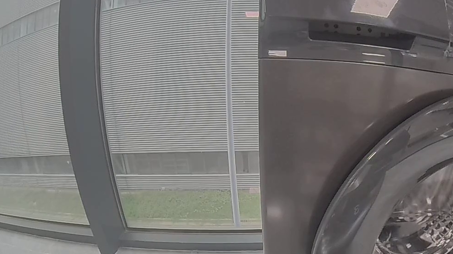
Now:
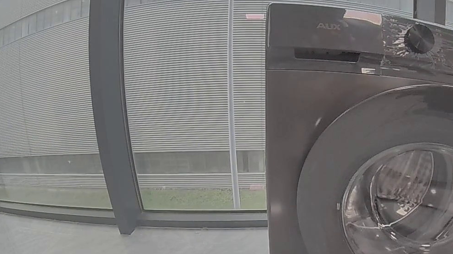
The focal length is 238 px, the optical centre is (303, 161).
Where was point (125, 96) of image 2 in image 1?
[103, 99]
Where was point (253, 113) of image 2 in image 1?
[252, 113]
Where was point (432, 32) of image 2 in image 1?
out of view
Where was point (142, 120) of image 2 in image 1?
[122, 127]
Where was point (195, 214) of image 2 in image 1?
[184, 233]
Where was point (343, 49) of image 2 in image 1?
[390, 27]
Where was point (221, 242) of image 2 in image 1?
out of view
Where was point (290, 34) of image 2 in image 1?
out of view
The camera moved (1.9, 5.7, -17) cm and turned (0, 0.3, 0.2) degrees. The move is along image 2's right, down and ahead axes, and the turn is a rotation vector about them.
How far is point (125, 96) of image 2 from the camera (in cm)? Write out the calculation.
In image 1: (103, 99)
Lens distortion: too large to triangulate
Depth: about 95.2 cm
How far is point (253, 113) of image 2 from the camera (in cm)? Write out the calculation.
In image 1: (252, 113)
Lens distortion: small
Without the rotation = (252, 113) rotated by (0, -0.3, -0.2) degrees = (251, 113)
Parallax in x = 251 - 253 = -2 px, too small to triangulate
Depth: about 106.3 cm
